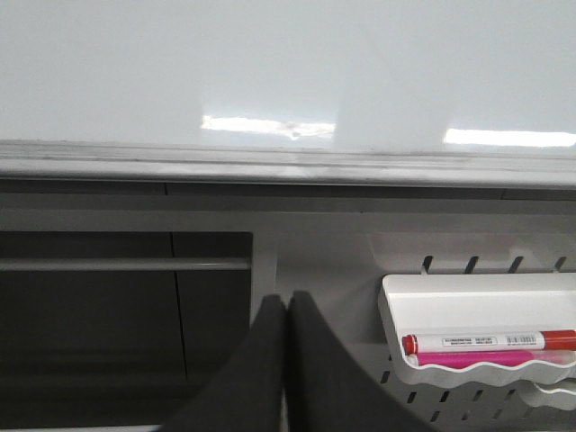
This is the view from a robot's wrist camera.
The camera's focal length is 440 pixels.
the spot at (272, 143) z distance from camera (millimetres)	261
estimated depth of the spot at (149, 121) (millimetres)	252
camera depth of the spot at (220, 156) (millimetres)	257
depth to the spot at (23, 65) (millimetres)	243
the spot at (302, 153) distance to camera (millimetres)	262
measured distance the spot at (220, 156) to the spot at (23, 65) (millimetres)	116
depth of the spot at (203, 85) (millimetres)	253
